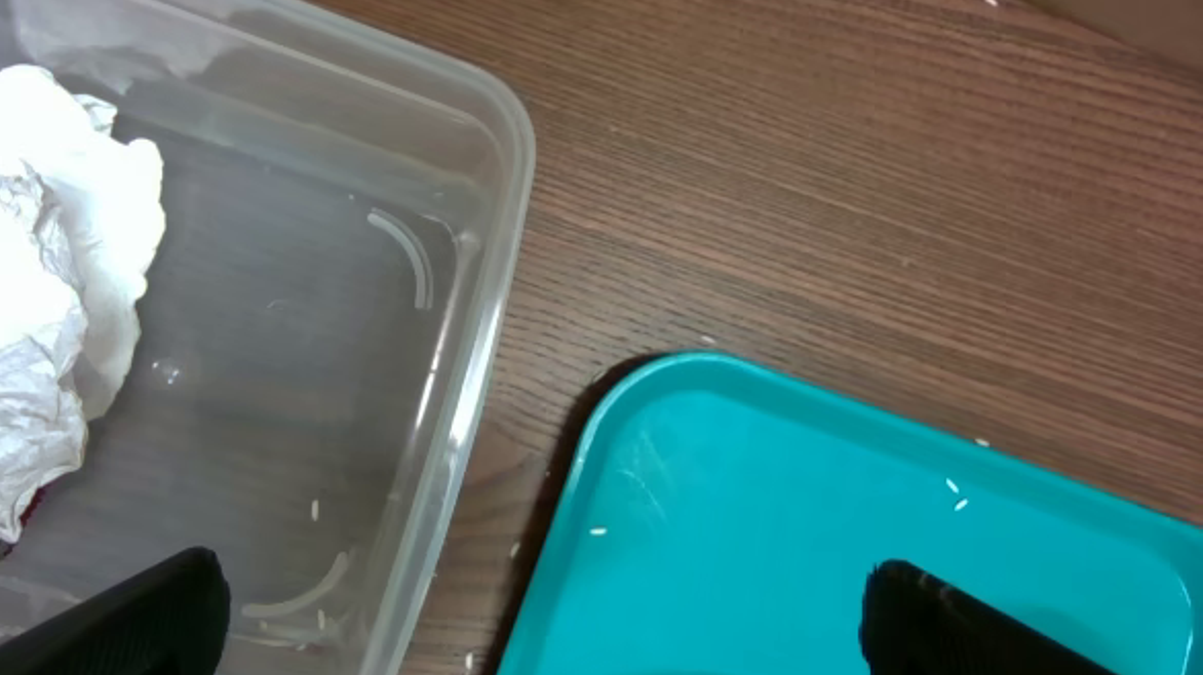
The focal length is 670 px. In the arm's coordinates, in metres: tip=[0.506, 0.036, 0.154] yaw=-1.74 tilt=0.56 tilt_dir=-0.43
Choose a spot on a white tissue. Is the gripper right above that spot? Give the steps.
White tissue: pixel (23, 195)
Spot straight below the gripper: (478, 476)
Error right in the picture ≈ -0.132 m
Error up in the picture ≈ 0.083 m
Picture right, in the arm's axes = (cos(yaw), sin(yaw)) = (cos(-1.74), sin(-1.74)) = (-0.168, -0.986)
Picture up, in the arm's axes = (-sin(yaw), cos(yaw)) = (0.986, -0.168)
Move = error right * picture right + error up * picture up = -0.132 * (-0.168, -0.986) + 0.083 * (0.986, -0.168) = (0.104, 0.116) m
Target = tip + move = (0.506, 0.036) + (0.104, 0.116) = (0.610, 0.152) m
Distance to move = sqrt(0.104^2 + 0.116^2) = 0.156 m
Lined up (within 0.02 m)? 0.156 >= 0.02, so no
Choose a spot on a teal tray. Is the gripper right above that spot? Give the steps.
Teal tray: pixel (754, 485)
Spot straight below the gripper: (478, 476)
Error right in the picture ≈ 0.108 m
Error up in the picture ≈ -0.003 m
Picture right, in the arm's axes = (cos(yaw), sin(yaw)) = (cos(-1.74), sin(-1.74)) = (-0.168, -0.986)
Picture up, in the arm's axes = (-sin(yaw), cos(yaw)) = (0.986, -0.168)
Move = error right * picture right + error up * picture up = 0.108 * (-0.168, -0.986) + (-0.003) * (0.986, -0.168) = (-0.021, -0.106) m
Target = tip + move = (0.506, 0.036) + (-0.021, -0.106) = (0.485, -0.070) m
Distance to move = sqrt((-0.021)^2 + (-0.106)^2) = 0.108 m
Lined up (within 0.02 m)? 0.108 >= 0.02, so no
